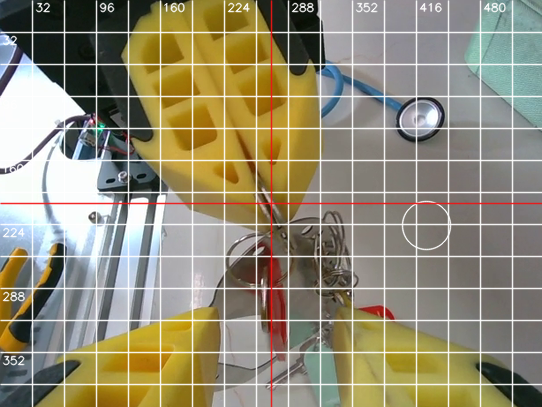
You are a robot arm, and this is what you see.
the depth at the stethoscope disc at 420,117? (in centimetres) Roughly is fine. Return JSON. {"result_cm": 34}
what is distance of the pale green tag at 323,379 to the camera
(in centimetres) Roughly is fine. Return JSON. {"result_cm": 24}
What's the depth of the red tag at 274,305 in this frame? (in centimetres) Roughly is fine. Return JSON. {"result_cm": 11}
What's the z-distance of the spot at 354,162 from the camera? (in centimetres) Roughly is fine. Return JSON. {"result_cm": 34}
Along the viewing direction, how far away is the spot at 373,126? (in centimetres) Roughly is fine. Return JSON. {"result_cm": 37}
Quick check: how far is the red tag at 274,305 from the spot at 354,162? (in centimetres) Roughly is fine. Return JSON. {"result_cm": 26}
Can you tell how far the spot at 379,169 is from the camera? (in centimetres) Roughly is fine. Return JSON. {"result_cm": 34}
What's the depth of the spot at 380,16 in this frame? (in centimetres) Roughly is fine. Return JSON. {"result_cm": 47}
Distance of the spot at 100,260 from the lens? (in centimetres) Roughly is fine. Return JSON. {"result_cm": 33}
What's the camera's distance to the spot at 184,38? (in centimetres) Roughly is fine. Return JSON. {"result_cm": 9}
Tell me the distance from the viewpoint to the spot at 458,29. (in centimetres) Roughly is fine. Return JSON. {"result_cm": 43}
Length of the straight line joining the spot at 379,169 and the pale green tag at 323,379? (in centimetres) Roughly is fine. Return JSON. {"result_cm": 19}
